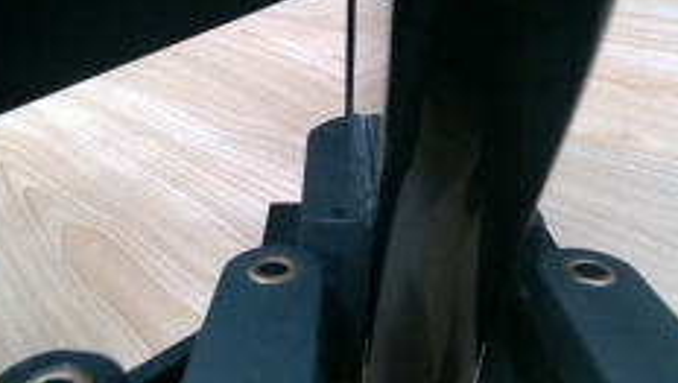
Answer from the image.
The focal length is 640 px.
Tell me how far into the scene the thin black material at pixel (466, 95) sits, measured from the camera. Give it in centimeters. roughly 5.1 cm
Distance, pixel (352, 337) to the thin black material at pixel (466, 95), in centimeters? roughly 4.1 cm
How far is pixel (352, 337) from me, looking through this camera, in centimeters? roughly 8.2 cm
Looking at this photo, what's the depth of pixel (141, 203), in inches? roughly 13.0 in
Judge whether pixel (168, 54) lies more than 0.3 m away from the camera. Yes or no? yes
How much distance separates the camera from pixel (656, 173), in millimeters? roughly 284 mm
